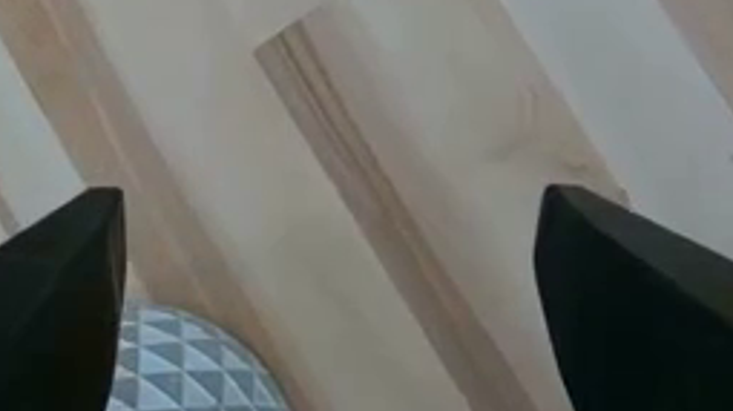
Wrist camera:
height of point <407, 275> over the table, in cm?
Approximately 0.0 cm.

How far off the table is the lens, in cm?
Approximately 34.2 cm.

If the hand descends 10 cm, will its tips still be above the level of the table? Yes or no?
Yes.

